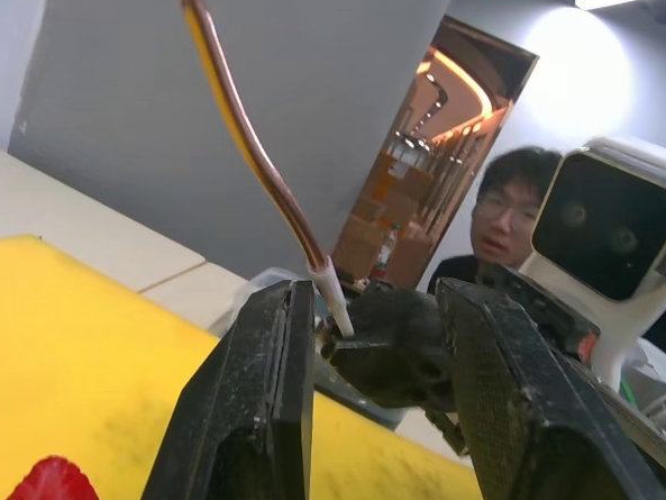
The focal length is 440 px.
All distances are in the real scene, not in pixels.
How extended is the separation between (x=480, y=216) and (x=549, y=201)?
742mm

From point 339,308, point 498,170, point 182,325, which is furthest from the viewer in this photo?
point 498,170

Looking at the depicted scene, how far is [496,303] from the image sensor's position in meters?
0.080

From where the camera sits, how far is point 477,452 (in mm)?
74

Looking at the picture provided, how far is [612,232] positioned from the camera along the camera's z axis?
0.141m

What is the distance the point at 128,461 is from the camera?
0.246 metres

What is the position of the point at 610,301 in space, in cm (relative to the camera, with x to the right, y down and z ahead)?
(9.3, 1.7, 14.7)

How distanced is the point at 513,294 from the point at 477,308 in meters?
0.076

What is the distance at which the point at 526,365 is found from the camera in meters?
0.064

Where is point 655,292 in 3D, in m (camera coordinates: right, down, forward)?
(0.104, 0.014, 0.140)

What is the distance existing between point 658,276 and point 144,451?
26.9 centimetres

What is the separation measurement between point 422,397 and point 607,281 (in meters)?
0.074

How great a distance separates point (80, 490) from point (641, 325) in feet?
0.594

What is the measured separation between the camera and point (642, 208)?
13.4 cm

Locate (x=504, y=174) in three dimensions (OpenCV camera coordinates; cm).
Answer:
(32.8, -14.4, 84.6)

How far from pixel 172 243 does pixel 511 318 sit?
0.627m

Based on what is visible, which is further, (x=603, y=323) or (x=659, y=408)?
(x=659, y=408)

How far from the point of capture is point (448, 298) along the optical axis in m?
0.094

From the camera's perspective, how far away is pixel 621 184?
0.453 feet

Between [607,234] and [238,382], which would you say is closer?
[238,382]

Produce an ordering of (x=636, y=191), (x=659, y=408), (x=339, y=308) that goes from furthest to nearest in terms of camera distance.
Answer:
(x=659, y=408), (x=636, y=191), (x=339, y=308)

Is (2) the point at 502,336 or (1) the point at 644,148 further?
(1) the point at 644,148

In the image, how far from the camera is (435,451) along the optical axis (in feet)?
1.287
